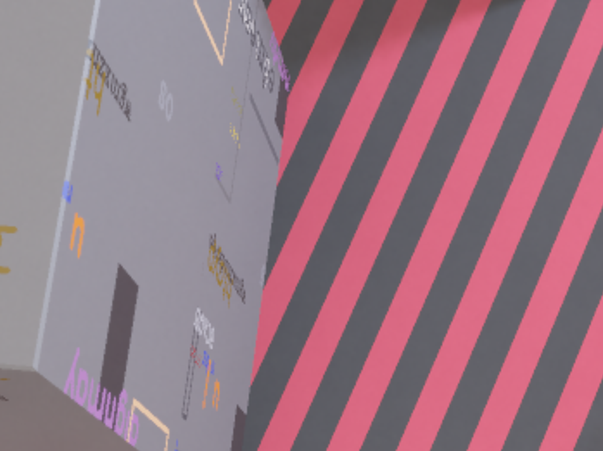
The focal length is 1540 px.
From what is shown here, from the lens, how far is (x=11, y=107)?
333 mm

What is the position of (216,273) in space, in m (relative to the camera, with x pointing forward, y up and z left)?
(0.471, -0.015, 0.026)

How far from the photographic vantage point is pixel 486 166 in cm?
54.9

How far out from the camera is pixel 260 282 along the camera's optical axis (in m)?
0.539

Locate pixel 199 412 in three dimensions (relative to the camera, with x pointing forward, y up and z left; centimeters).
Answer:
(46.0, -5.6, 3.0)

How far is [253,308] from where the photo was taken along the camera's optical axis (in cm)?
53.0

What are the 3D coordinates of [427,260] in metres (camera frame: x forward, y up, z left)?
(0.541, -0.012, -0.044)

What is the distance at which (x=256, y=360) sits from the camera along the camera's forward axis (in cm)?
53.7

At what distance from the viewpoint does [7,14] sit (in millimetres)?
341

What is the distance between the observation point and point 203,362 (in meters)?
0.460

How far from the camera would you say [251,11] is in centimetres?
49.4

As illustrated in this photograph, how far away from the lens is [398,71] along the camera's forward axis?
56.5 centimetres
